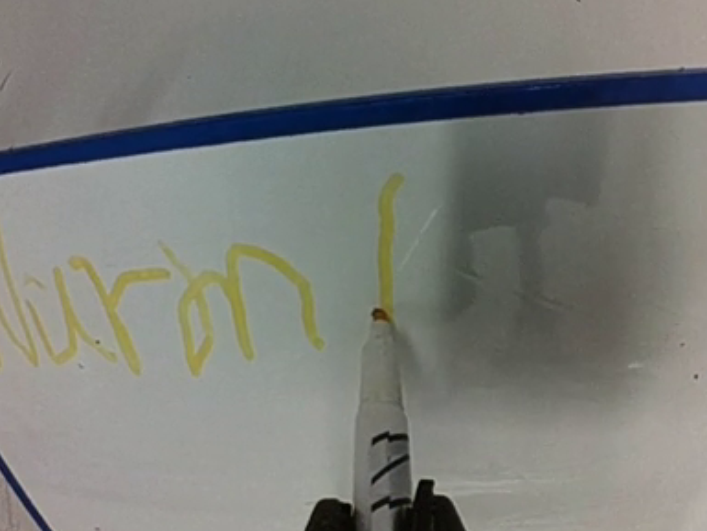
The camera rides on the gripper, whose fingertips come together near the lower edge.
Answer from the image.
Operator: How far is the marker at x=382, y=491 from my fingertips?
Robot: 0.7 centimeters
